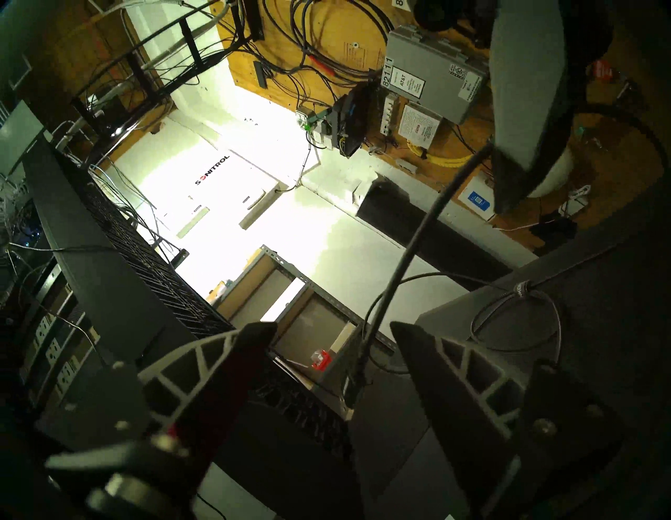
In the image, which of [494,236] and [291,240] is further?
[291,240]

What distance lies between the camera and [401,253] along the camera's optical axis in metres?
1.877

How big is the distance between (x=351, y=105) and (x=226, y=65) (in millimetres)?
1328

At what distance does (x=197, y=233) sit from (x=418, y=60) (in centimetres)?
187.2

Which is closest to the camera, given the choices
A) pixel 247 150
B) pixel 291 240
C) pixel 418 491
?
pixel 418 491

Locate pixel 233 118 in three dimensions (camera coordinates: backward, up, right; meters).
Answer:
(-2.292, 1.330, -0.956)

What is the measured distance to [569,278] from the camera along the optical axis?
0.186 meters

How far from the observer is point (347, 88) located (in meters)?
1.243

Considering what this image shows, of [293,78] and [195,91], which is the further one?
[195,91]

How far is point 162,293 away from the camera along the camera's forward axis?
510 mm

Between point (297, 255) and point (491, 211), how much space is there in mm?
1273

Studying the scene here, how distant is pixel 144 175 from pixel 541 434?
9.133 ft

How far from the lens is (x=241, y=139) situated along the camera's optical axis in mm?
2210

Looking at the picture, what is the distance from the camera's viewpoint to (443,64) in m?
0.742

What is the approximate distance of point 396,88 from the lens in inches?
36.88

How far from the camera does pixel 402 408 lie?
345 millimetres

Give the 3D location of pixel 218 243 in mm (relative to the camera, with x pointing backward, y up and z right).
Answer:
(-1929, 113, -885)

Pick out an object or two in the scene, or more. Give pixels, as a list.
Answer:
- black plug (357, 374)
